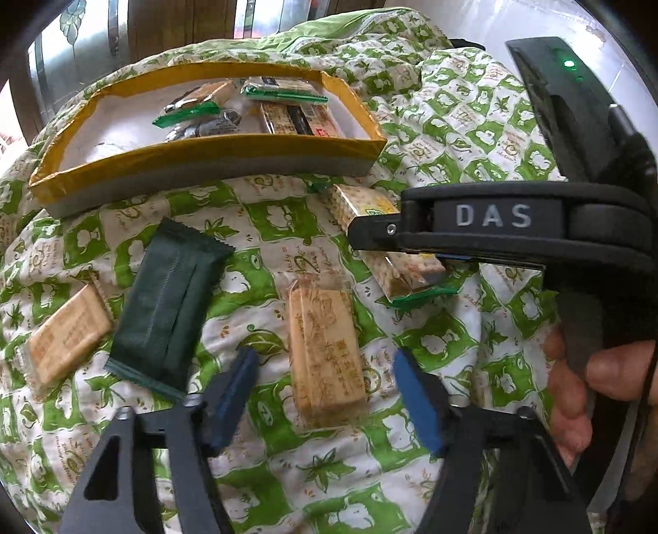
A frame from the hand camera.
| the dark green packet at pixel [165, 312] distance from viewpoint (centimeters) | 10.9 |
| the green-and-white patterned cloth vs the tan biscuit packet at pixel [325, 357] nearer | tan biscuit packet |
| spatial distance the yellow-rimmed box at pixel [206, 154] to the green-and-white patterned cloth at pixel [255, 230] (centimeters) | 6.1 |
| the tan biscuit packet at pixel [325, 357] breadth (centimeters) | 3.7 |
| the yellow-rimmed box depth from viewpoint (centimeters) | 13.1 |
